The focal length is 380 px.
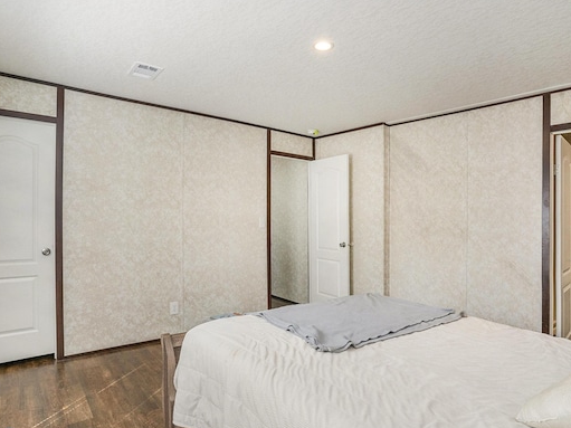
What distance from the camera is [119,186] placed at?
3.76 m

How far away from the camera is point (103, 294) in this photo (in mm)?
3654

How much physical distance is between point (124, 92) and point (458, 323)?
11.3 ft

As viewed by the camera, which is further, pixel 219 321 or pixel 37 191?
pixel 37 191

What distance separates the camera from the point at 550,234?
3278 millimetres

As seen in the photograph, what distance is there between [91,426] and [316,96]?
3.14 meters

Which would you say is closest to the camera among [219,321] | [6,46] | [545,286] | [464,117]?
[219,321]

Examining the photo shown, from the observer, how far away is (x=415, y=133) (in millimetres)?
4342

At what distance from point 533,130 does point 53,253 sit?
14.8 ft

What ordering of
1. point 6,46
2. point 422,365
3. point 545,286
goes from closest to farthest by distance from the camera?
1. point 422,365
2. point 6,46
3. point 545,286

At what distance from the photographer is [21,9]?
2234 millimetres

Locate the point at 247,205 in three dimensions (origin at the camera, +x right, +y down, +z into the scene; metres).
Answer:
(-0.47, -0.11, 4.69)

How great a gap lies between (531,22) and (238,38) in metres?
1.81

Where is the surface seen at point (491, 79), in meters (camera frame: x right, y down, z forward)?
(1.74, -1.14, 3.11)

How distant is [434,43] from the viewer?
8.17 feet

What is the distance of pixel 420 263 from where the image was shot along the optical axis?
4253 mm

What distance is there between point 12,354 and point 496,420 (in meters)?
3.74

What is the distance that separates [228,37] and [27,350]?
3.14m

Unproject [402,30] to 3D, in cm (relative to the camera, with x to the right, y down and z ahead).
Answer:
(74, -116, 234)

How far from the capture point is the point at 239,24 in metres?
2.31

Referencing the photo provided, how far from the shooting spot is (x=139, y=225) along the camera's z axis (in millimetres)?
3869

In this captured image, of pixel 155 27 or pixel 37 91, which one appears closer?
pixel 155 27
